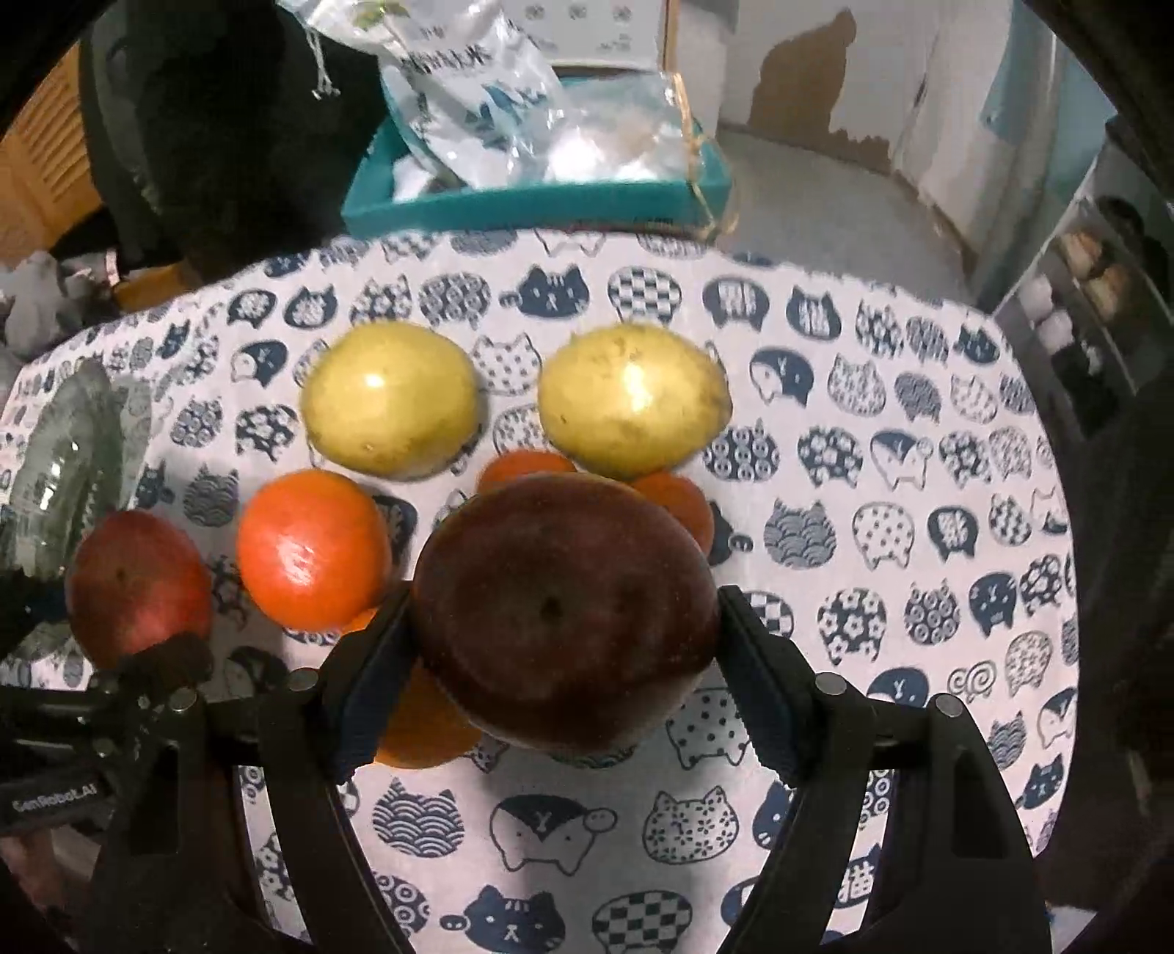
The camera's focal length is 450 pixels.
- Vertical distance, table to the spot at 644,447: 1.4 inches
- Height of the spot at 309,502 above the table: 1.7 inches
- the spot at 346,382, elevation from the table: 2.0 inches
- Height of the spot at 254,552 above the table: 1.8 inches
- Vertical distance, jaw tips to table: 2.2 inches
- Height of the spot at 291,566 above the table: 1.7 inches
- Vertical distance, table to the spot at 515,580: 4.0 inches
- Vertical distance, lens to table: 7.4 inches
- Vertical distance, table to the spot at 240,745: 4.7 inches
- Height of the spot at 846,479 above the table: 0.0 inches
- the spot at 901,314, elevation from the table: 0.8 inches
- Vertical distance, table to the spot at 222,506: 0.0 inches
